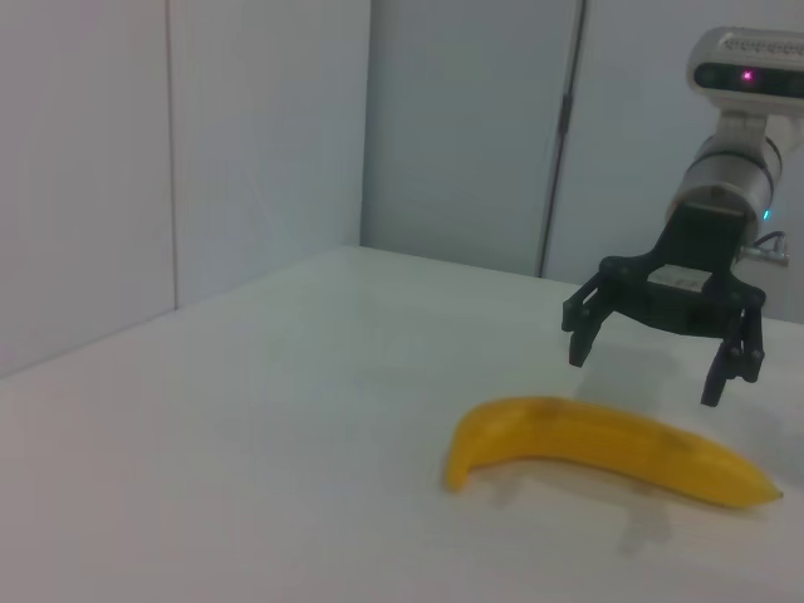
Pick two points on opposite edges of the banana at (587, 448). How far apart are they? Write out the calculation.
True size ≈ 17.1 cm
Edges: (451, 440), (746, 459)
Size in pixels = √((746 - 451)² + (459 - 440)²) = 296 px
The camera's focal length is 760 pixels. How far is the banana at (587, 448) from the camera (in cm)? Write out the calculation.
Depth = focal length · true size / size in pixels = 760 · 17.1 / 296 = 43.9 cm
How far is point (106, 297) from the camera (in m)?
0.62
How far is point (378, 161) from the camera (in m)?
0.98
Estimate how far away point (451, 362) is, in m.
0.63
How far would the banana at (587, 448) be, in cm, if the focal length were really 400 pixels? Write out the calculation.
Depth = focal length · true size / size in pixels = 400 · 17.1 / 296 = 23.1 cm
